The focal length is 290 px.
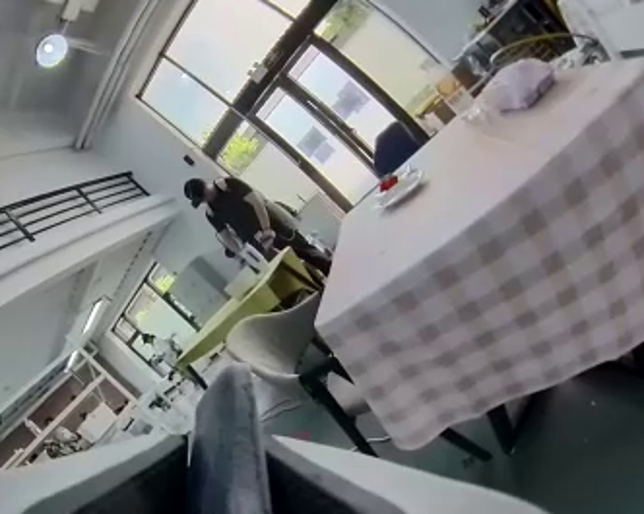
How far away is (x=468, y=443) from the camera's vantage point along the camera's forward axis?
2.434 feet

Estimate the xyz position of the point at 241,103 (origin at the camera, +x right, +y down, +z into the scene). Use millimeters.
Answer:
(-1132, -2453, 4313)

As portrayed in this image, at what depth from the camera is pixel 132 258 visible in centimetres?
468.4

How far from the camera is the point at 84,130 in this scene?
3810mm

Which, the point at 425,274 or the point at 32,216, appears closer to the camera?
the point at 425,274

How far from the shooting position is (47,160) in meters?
3.197

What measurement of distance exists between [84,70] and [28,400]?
5.267 meters

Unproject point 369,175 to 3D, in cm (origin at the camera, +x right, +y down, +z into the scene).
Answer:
(75.3, -124.1, 467.2)

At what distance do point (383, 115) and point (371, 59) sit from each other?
826 millimetres

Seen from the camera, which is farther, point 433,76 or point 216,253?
point 216,253

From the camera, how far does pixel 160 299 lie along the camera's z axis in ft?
16.242

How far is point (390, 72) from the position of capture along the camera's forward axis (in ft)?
13.465

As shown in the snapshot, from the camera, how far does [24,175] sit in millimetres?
2680

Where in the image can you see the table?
[530, 257]

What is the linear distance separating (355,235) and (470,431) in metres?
0.710

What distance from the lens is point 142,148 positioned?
170.14 inches

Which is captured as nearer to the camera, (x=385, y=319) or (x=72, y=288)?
(x=385, y=319)

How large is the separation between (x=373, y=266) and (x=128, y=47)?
5.259 meters
